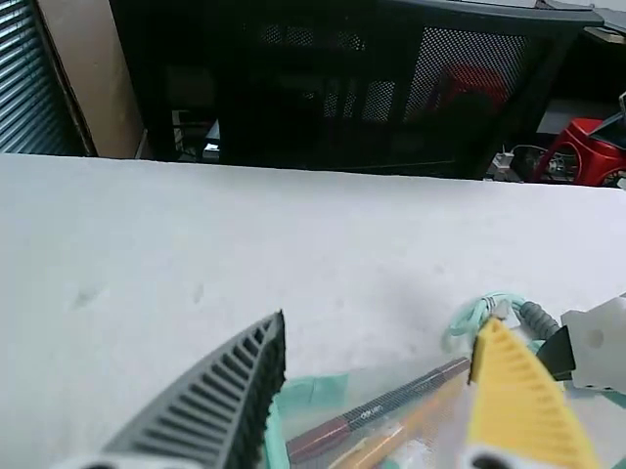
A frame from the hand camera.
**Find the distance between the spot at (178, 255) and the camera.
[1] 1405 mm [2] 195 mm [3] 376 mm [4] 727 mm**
3

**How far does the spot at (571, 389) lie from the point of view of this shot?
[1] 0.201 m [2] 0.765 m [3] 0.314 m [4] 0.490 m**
3

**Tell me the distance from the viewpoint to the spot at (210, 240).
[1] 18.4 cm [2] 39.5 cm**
2

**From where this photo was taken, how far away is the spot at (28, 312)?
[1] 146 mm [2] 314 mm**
2

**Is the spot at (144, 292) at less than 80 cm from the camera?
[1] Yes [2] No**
1

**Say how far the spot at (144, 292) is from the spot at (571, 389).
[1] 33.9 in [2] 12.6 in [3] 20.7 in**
2

